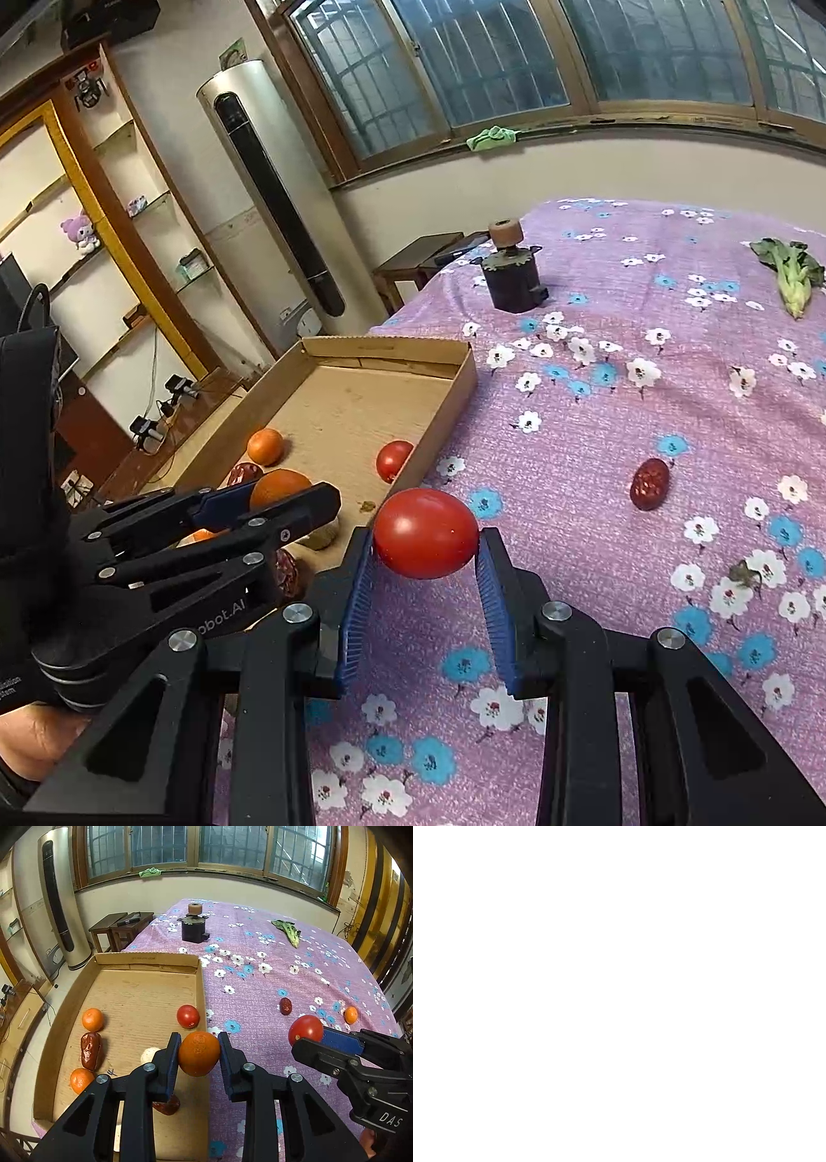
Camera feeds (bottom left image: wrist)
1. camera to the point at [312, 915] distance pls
Somewhere near 101.3 cm.
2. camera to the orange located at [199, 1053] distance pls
Somewhere near 9.4 cm.
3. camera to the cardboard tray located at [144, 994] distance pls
Somewhere near 24.3 cm.
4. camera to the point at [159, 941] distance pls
Somewhere near 34.2 cm.
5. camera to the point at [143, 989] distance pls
Somewhere near 25.0 cm.
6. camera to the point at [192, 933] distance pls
Somewhere near 35.1 cm.
